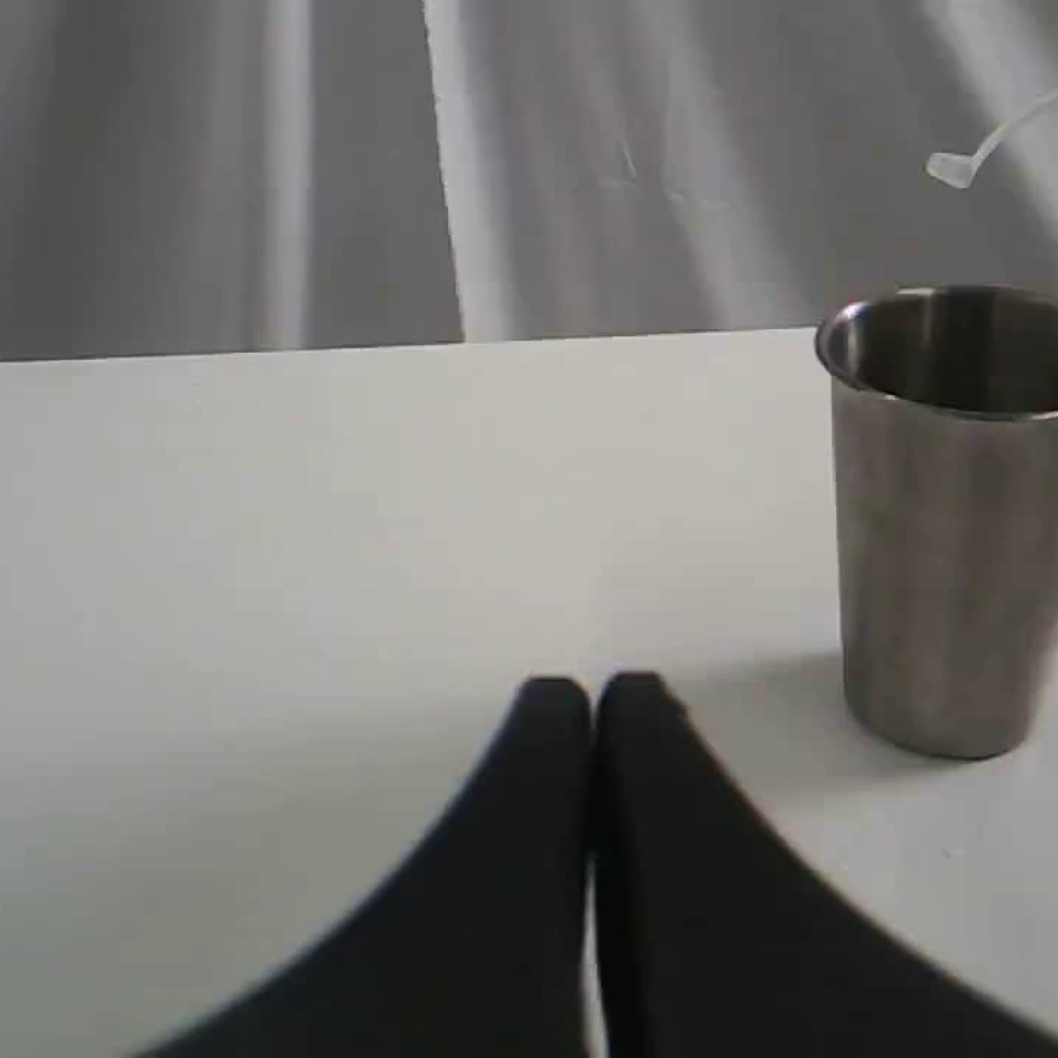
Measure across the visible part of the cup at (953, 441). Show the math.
Real size ≈ 13.1 cm
Opposite edges: (858, 721), (1006, 289)
Apparent size = √((1006 − 858)² + (721 − 289)²) = 457 px
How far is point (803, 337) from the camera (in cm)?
62.8
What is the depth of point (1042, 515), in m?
0.33
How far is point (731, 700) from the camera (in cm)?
40.0
